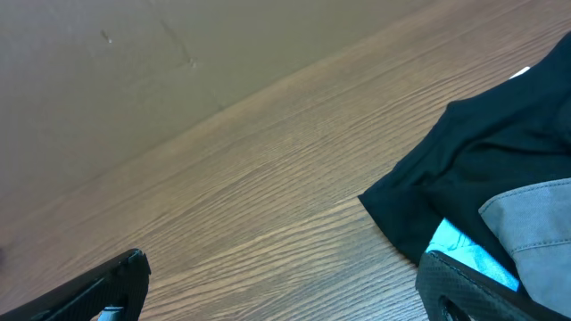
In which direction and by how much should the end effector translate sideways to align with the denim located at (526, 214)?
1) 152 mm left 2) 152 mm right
2) 152 mm right
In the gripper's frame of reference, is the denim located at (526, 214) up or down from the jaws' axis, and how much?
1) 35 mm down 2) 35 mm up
1) 35 mm down
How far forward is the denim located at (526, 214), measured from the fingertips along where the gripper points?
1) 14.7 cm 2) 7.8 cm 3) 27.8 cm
2) 7.8 cm
